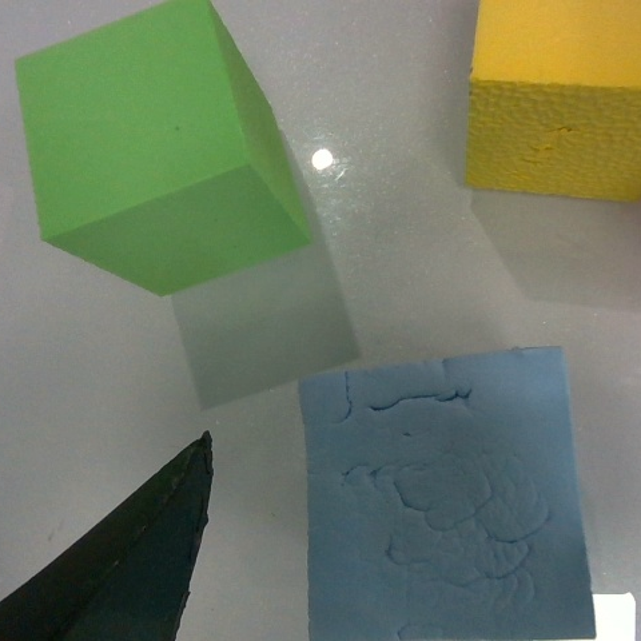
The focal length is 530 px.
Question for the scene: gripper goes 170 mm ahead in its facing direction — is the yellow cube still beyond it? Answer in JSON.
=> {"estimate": false}
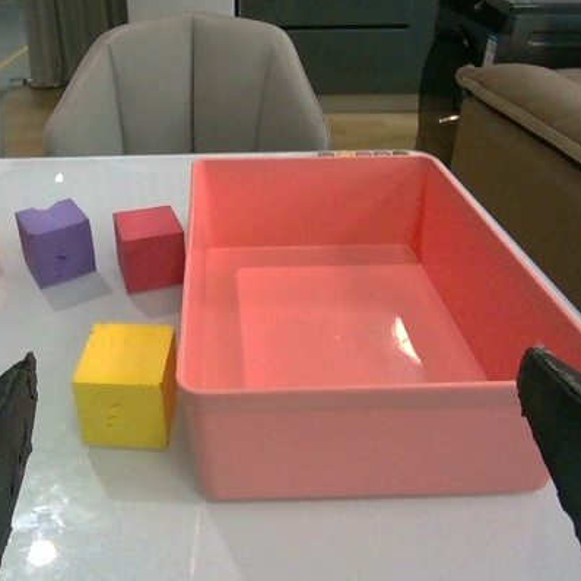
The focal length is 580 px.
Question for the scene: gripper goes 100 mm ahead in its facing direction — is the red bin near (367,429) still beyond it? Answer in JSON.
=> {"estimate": true}
